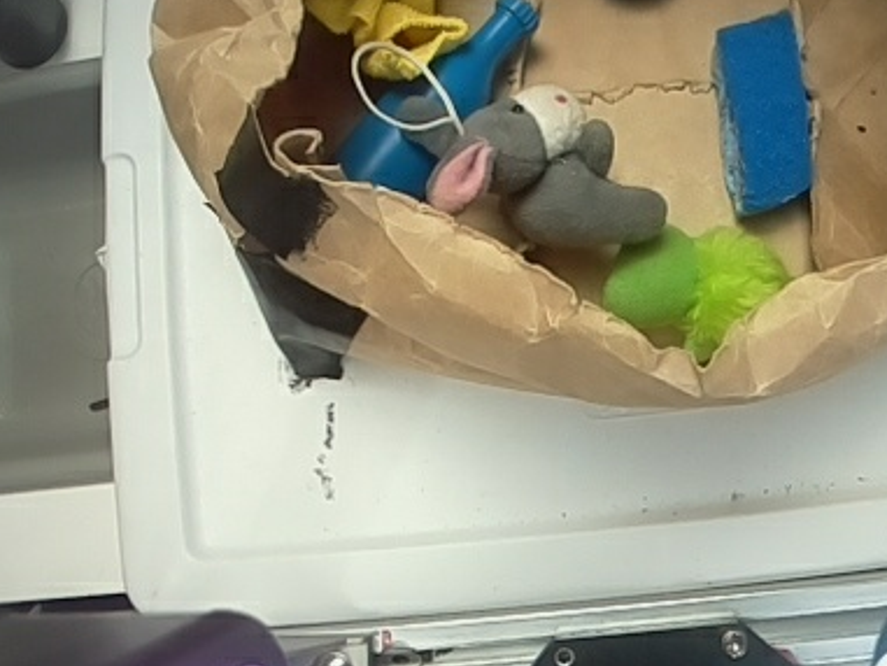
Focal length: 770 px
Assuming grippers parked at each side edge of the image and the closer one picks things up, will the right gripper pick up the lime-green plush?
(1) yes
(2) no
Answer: 1
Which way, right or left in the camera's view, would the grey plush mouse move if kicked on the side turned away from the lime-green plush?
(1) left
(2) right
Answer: 2
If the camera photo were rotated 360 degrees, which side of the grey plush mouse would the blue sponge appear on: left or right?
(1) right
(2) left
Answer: 1
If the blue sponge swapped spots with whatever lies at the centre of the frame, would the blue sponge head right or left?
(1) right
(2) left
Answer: 2
